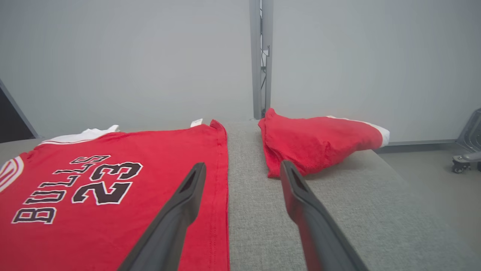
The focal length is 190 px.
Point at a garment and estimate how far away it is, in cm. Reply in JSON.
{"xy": [314, 141], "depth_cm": 25.5}
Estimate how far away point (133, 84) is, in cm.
68.6
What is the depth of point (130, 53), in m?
0.628
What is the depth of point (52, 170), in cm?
31.1
